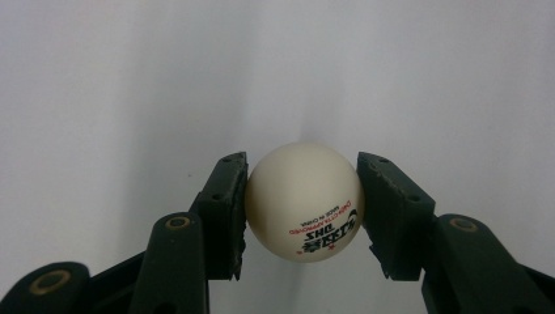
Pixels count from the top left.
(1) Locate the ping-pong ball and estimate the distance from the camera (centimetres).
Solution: x=303, y=200, 7 centimetres
